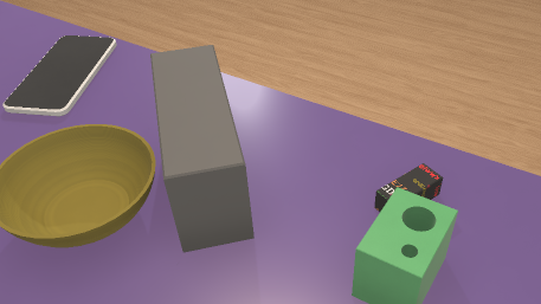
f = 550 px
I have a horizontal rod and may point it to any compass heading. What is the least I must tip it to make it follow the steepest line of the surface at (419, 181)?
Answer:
1 degree
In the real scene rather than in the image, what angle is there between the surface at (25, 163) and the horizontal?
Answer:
67 degrees
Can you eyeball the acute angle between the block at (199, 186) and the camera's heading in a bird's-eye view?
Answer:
9 degrees
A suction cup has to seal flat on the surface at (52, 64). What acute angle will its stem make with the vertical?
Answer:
0 degrees
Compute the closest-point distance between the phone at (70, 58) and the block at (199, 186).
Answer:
4.2 inches
